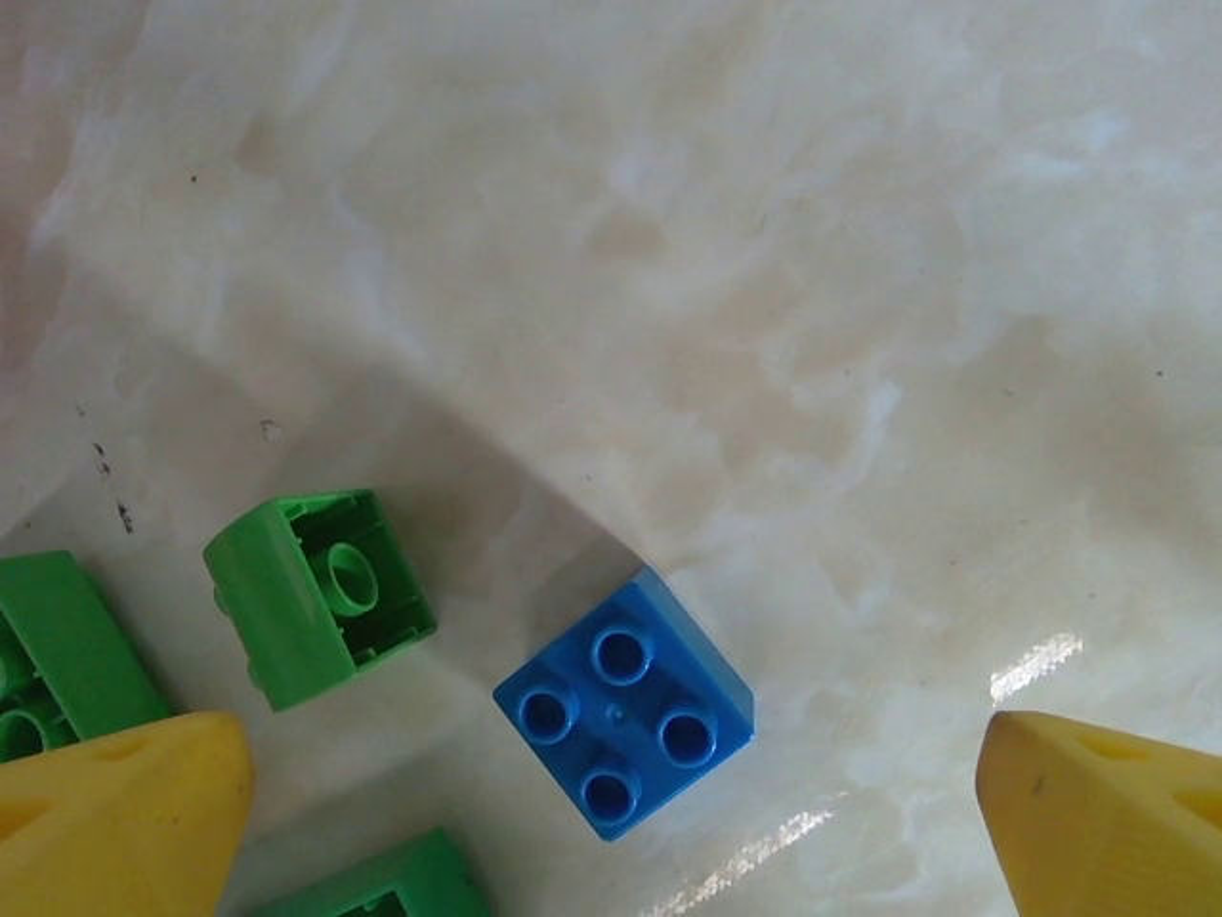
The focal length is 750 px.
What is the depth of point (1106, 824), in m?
0.072
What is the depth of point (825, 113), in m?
0.132
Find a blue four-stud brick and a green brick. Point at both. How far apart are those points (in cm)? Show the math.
Blue four-stud brick: at (625, 703), depth ≈ 12.0 cm
Green brick: at (319, 595), depth ≈ 11.8 cm
Offset across the image ≈ 5.1 cm
Depth offset = 12.0 − 11.8 = 0.2 cm
Distance = √(offset across the image² + depth offset²) = √(5.1² + 0.2²) = 5.1 cm
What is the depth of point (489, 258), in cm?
14.4
